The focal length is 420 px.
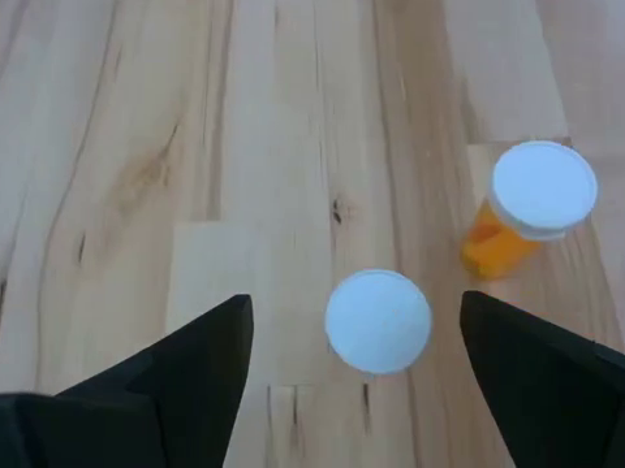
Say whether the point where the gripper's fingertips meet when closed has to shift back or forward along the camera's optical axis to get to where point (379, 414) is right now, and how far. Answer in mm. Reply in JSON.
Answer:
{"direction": "forward", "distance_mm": 41}

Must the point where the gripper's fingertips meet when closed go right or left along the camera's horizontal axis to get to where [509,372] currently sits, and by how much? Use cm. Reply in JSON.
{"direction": "right", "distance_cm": 2.8}

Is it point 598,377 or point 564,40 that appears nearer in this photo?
point 598,377

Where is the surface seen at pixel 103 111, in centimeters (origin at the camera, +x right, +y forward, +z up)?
(-11.0, 22.1, 6.5)

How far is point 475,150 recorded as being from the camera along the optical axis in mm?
182

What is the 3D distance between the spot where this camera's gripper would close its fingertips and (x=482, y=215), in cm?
6.1

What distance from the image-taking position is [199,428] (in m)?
0.074

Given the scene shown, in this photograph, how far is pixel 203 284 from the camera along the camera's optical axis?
7.03 inches

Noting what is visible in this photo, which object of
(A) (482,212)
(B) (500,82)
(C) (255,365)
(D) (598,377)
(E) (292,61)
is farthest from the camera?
(E) (292,61)

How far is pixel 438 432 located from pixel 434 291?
0.165 feet

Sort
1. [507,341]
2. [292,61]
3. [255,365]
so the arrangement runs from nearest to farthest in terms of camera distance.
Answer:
[507,341]
[255,365]
[292,61]

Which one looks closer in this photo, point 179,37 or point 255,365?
point 255,365

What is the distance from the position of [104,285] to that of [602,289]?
20.2 cm

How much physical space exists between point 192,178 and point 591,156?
0.175 m

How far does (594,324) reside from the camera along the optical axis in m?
0.151

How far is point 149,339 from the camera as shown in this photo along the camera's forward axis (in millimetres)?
173

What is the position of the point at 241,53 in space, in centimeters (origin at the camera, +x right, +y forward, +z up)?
(-3.7, 22.2, 9.5)

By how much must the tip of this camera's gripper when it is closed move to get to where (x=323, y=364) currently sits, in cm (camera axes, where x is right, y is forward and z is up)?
(-0.7, 5.1, -3.0)

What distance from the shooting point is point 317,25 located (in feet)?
0.726

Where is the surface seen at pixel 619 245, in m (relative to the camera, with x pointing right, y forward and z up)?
(0.118, 0.159, -0.004)

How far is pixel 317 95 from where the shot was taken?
20.5 cm

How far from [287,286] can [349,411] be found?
53 mm

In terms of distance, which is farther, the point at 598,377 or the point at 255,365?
the point at 255,365

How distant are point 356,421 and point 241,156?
12.5 centimetres

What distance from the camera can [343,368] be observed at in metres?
0.158

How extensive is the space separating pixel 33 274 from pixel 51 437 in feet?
0.603

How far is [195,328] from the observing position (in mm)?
84
